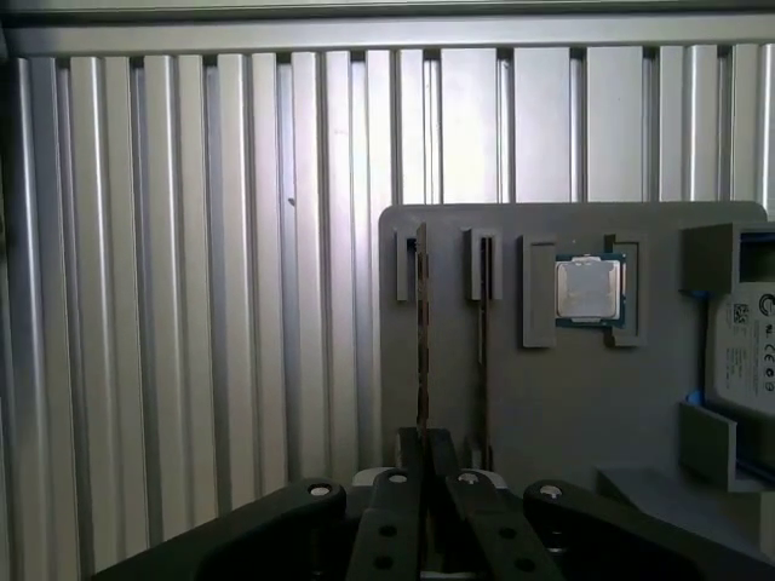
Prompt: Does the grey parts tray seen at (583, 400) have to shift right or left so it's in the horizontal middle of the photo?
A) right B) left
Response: B)

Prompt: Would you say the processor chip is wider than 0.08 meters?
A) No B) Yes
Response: A)

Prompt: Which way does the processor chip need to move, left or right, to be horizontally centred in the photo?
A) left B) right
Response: A)

